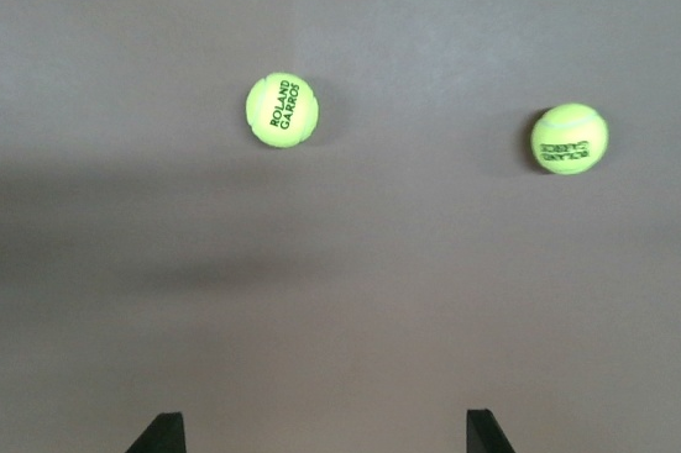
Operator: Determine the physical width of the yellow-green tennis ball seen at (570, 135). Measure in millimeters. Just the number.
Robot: 68
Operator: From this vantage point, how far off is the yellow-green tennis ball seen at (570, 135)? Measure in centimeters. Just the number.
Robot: 44.8
